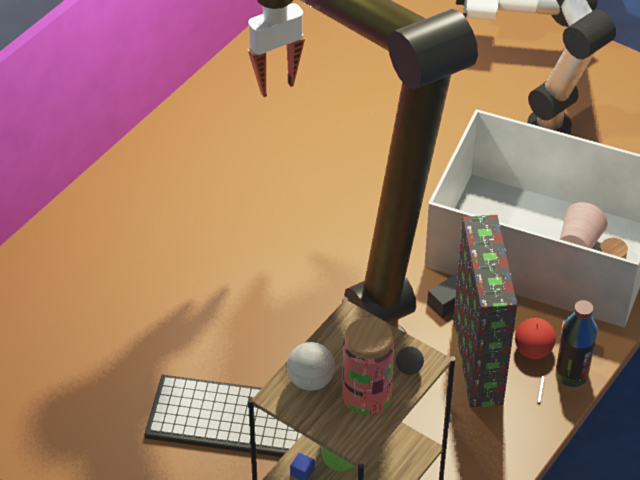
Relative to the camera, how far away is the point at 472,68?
135.02 inches

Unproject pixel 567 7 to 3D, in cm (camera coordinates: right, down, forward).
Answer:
(48.2, -45.3, 323.8)

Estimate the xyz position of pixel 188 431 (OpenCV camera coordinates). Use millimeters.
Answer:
(-221, 322, 2794)

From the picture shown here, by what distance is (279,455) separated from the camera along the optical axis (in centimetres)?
277.4

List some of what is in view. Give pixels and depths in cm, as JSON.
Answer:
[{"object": "box", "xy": [484, 310], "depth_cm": 265.6}, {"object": "bottle", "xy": [576, 346], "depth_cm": 279.6}]

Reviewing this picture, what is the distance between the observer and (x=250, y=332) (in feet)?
9.710

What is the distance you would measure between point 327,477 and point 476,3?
1.218 metres

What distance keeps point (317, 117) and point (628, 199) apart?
2.121 feet

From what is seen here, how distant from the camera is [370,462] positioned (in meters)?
2.502

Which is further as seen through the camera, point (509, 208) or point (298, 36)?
point (509, 208)

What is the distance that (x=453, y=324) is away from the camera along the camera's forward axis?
2972mm

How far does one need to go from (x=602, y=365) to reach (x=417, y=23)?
902 mm

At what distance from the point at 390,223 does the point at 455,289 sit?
0.435 metres

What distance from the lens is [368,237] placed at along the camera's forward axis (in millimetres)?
3113

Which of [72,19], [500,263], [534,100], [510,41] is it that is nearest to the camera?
[500,263]

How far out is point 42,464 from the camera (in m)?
2.770

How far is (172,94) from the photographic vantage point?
3.377 m

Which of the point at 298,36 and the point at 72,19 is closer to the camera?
the point at 298,36
